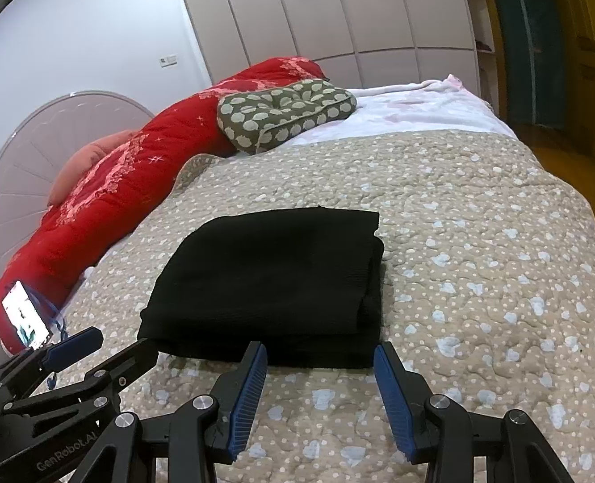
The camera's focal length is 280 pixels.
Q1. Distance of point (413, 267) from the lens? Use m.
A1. 0.24 meters.

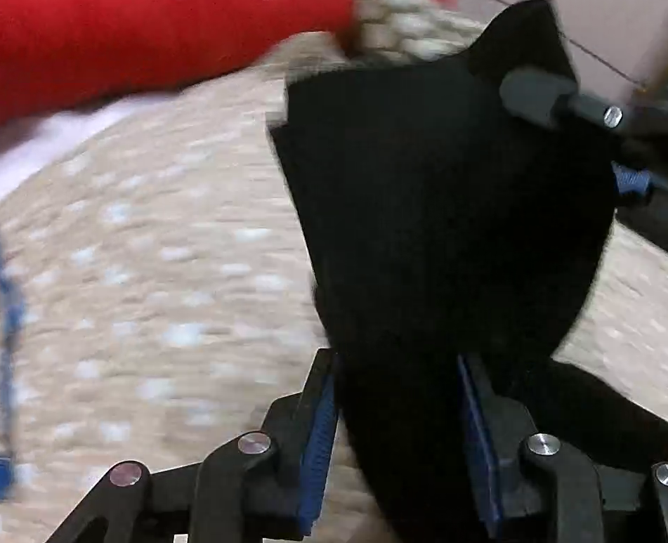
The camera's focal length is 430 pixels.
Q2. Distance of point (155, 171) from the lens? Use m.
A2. 0.31 meters.

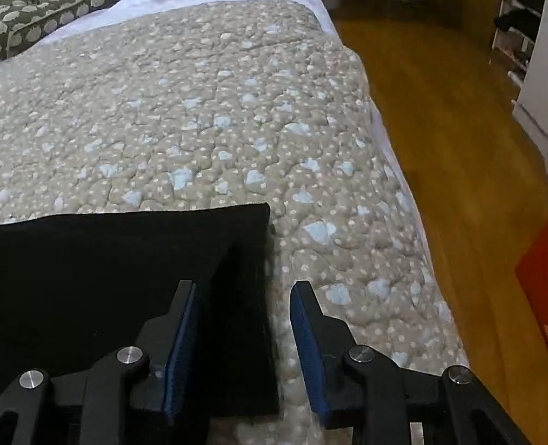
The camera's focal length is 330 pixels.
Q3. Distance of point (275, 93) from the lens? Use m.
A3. 0.28 meters.

